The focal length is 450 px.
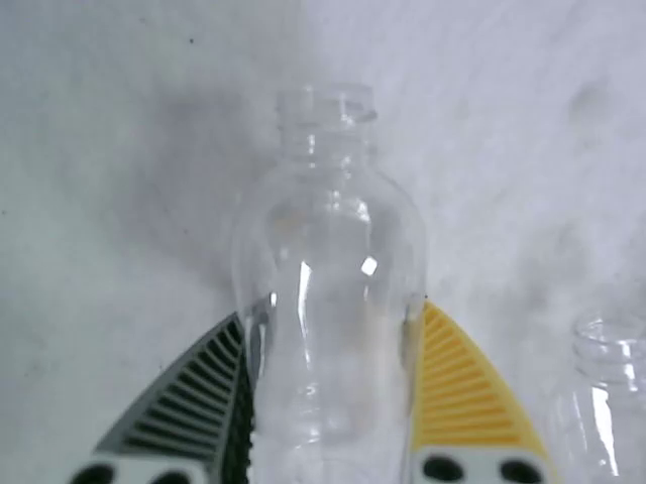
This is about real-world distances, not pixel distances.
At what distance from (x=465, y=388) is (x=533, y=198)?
0.203ft

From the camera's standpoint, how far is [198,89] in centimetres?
12.1

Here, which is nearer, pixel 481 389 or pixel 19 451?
pixel 481 389

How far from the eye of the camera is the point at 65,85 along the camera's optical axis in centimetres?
11.8

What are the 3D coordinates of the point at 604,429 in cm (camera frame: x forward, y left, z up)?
(15.2, -9.3, -6.2)

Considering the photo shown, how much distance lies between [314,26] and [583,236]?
0.10 meters

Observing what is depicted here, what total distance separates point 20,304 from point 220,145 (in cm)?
7.2

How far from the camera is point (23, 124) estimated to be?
4.69 inches

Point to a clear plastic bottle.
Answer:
(329, 221)

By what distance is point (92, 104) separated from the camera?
0.12 meters

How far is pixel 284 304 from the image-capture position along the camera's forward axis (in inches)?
5.25

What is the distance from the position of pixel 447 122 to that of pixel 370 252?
4.3 centimetres

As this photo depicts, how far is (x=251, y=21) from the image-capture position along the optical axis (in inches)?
4.68

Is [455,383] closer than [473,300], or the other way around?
[455,383]

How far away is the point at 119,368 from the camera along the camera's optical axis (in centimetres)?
13.5

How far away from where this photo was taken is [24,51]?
115mm

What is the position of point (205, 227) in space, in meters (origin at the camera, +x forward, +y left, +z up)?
(0.129, 0.034, 0.004)
